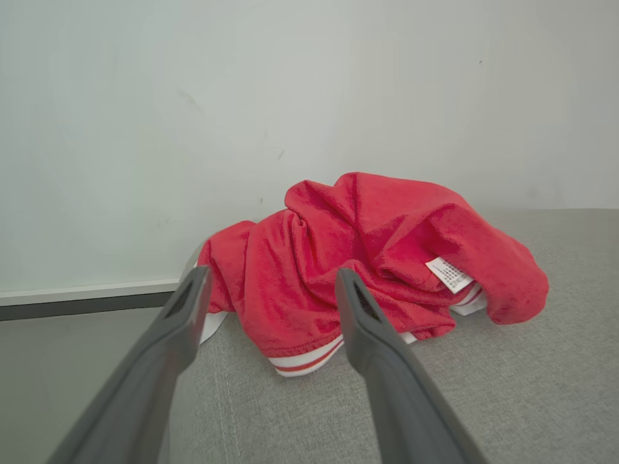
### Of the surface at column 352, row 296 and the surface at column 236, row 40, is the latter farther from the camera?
Yep.

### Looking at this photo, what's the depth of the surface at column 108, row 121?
46.1 cm.

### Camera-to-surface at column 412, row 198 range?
24.8 cm.

